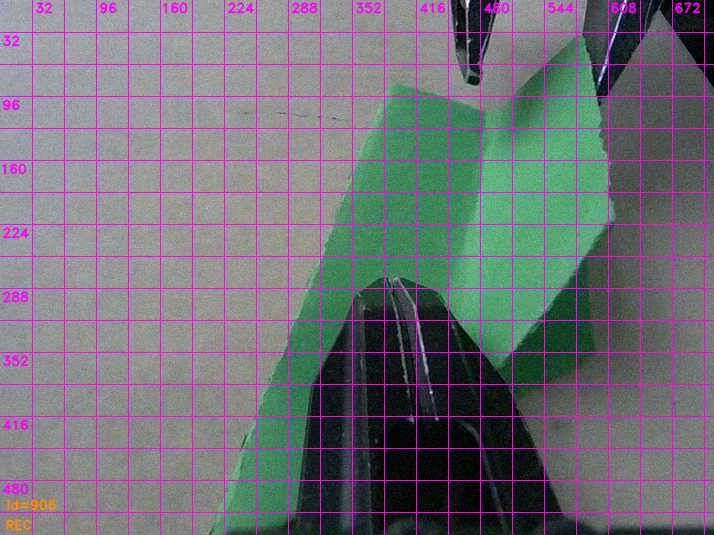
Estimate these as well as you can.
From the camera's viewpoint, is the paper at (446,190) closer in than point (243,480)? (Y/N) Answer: N
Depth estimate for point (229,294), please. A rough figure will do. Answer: about 100 millimeters
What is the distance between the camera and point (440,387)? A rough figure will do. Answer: about 62 millimeters
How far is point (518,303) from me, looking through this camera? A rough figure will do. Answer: about 88 millimeters
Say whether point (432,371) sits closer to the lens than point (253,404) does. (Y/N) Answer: Y
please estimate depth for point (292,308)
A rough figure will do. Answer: about 99 millimeters
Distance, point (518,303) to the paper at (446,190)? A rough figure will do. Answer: about 47 millimeters
